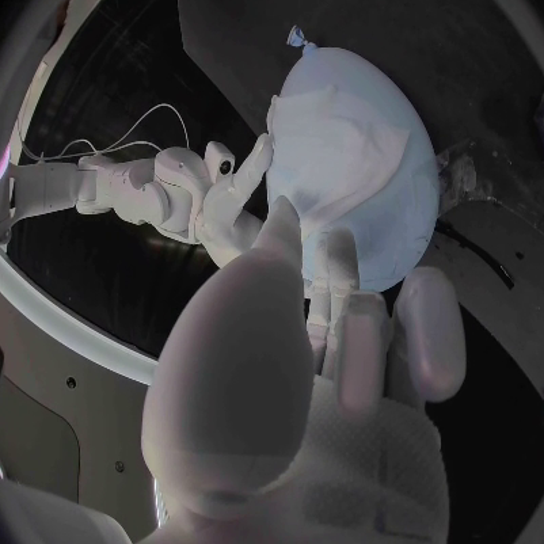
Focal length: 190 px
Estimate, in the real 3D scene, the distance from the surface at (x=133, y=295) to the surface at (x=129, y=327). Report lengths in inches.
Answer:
11.1
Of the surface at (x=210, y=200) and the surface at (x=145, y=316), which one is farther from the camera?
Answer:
surface at (x=145, y=316)
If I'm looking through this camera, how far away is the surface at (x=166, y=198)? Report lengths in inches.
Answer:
8.4
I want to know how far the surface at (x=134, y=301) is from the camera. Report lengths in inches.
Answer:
43.3
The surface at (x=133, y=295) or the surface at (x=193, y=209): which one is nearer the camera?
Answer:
surface at (x=193, y=209)
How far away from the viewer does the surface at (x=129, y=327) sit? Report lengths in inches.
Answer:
46.2
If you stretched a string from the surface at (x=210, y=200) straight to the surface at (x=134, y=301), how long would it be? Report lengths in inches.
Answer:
50.5
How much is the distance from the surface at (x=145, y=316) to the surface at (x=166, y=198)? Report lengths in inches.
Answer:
51.3
